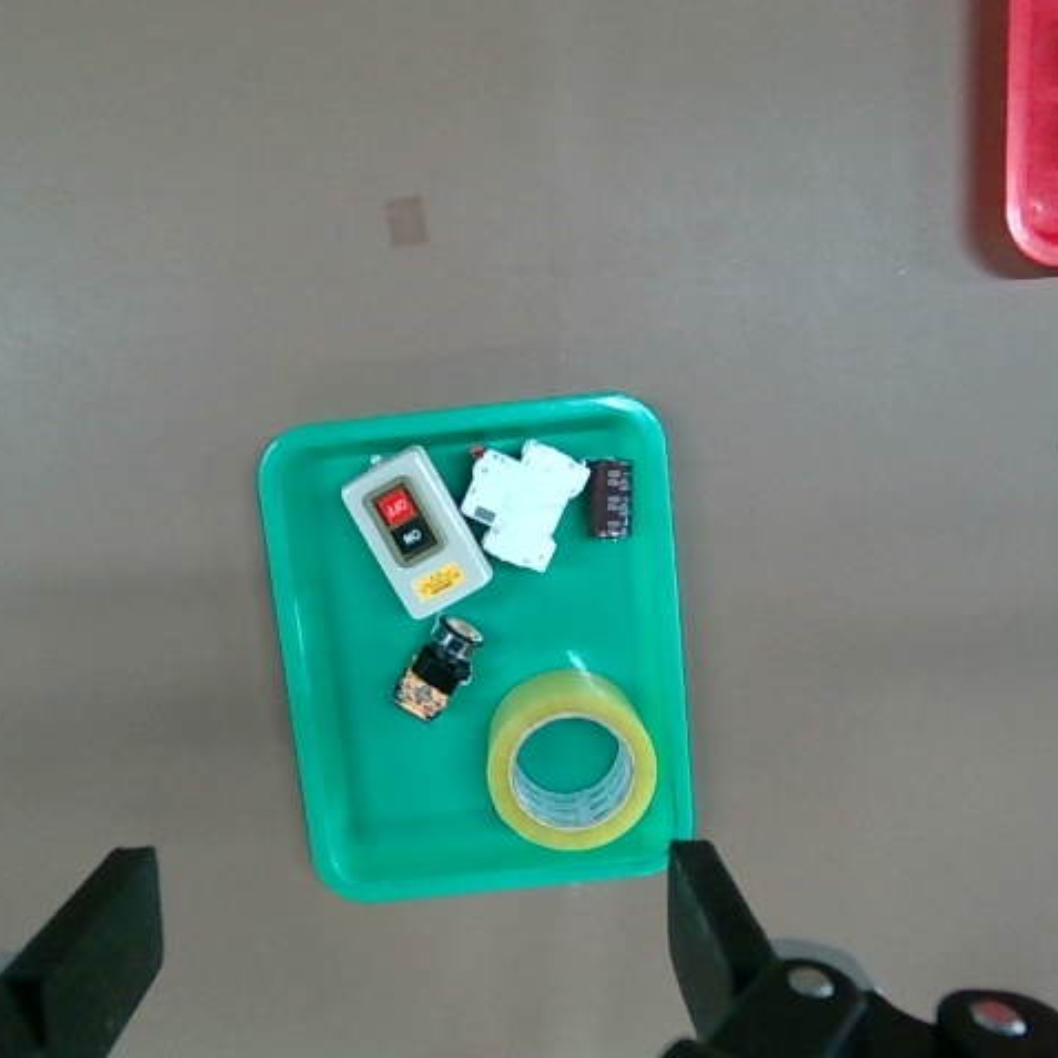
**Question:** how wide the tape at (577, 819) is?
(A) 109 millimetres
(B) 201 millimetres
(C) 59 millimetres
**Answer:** A

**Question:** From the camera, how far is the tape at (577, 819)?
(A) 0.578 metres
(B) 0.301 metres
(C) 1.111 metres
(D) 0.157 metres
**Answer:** A

